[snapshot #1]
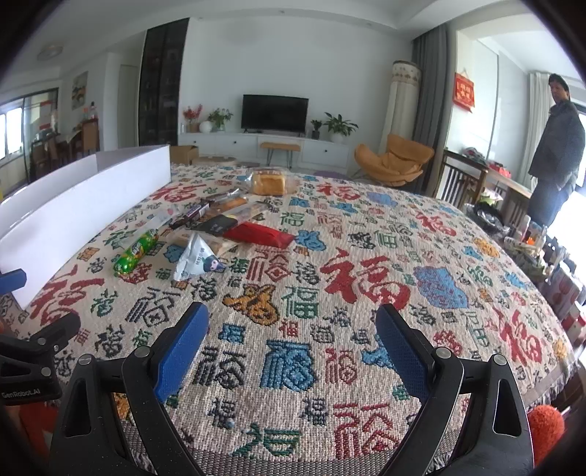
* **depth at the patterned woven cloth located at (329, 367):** 17.3 cm
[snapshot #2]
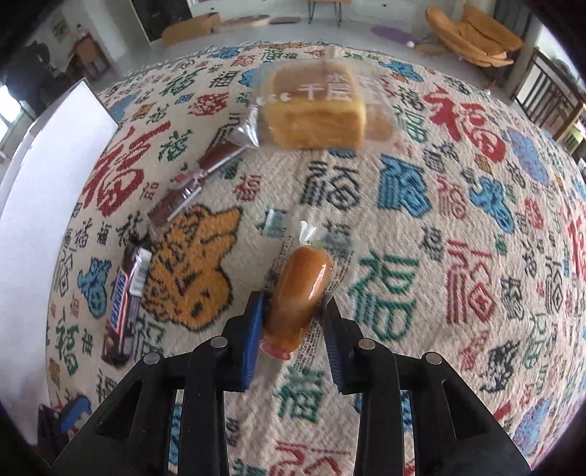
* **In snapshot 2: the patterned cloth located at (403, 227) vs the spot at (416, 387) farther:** the patterned cloth located at (403, 227)
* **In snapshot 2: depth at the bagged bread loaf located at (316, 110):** 12.6 cm
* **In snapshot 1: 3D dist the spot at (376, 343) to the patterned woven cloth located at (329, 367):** 5.6 cm
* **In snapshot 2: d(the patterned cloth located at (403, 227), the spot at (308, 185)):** 7.2 cm
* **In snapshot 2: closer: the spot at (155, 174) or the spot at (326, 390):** the spot at (326, 390)
